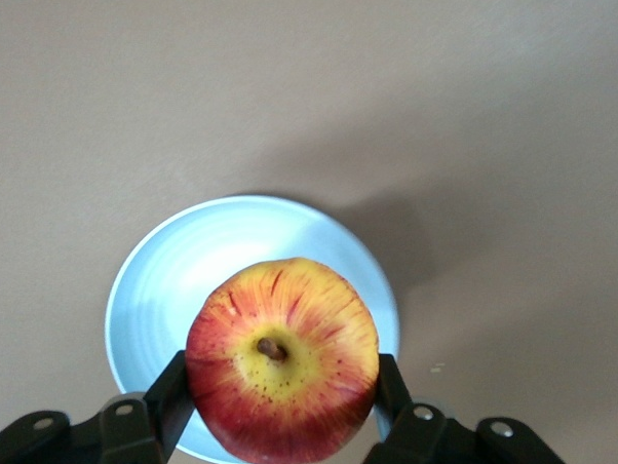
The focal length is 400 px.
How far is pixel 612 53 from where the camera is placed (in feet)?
0.876

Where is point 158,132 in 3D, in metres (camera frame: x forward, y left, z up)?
(0.273, 0.103, 0.068)

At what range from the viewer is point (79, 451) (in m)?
0.102

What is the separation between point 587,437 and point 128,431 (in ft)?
1.204

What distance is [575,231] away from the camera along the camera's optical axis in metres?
0.288

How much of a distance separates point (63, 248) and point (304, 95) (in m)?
0.205

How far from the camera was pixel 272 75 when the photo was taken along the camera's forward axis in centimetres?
26.7

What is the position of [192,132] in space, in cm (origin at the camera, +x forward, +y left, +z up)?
(27.3, 8.0, 6.8)

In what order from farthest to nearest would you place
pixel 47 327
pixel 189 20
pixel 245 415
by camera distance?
pixel 47 327 > pixel 189 20 > pixel 245 415

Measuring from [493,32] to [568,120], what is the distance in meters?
0.081

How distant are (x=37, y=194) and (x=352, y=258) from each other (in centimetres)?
22.6

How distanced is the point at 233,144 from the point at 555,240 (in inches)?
9.57

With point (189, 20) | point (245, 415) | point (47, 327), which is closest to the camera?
point (245, 415)

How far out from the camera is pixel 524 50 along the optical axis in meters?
0.266

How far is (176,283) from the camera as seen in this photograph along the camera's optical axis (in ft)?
0.939

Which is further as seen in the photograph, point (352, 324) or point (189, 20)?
point (189, 20)

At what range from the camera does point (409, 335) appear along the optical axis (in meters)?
0.301

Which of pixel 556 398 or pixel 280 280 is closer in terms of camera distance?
pixel 280 280

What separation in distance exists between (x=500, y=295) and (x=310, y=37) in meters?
0.229

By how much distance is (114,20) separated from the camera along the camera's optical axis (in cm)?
26.0

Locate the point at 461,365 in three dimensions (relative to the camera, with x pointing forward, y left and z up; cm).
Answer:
(30.6, -11.8, -10.4)

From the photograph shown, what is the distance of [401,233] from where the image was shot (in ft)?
0.943

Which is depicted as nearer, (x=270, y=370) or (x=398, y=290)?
(x=270, y=370)
